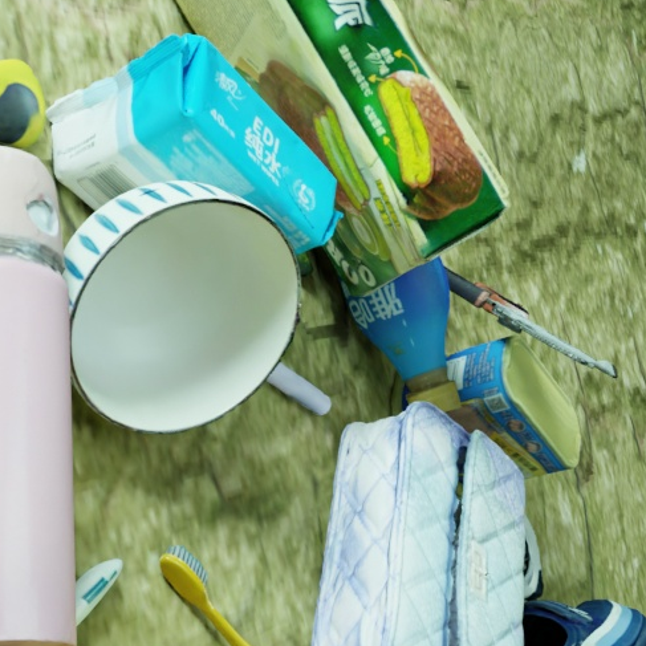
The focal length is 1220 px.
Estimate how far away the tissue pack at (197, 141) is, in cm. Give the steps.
Edge pixels: (46, 113), (334, 176)
Physical size ≈ 14.8 cm
Apparent size = sqrt((334 - 46)^2 + (176 - 113)^2) = 295 px
Distance = focal length * physical size / apparent size = 1220 * 14.8 / 295 = 61.2 cm
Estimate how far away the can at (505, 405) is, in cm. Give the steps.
Edge pixels: (473, 346), (569, 470)
Physical size ≈ 10.2 cm
Apparent size = sqrt((569 - 473)^2 + (470 - 346)^2) = 157 px
Distance = focal length * physical size / apparent size = 1220 * 10.2 / 157 = 79.3 cm
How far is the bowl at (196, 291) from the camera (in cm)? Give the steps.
Edge pixels: (177, 180), (177, 431)
Physical size ≈ 11.6 cm
Apparent size = 431 - 180 = 251 px
Distance = focal length * physical size / apparent size = 1220 * 11.6 / 251 = 56.4 cm
